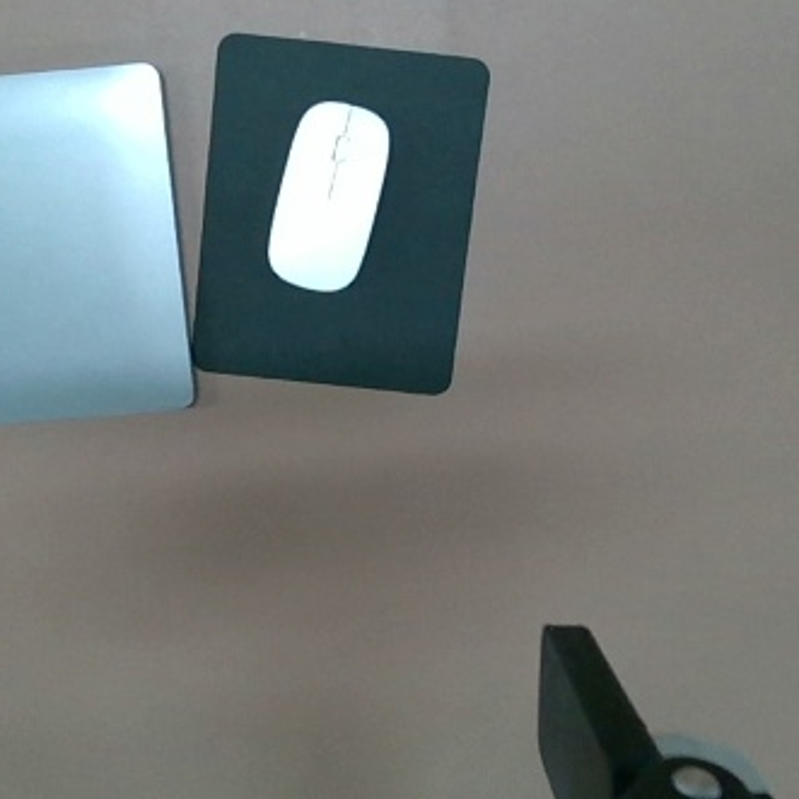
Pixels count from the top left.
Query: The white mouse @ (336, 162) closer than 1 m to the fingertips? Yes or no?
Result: Yes.
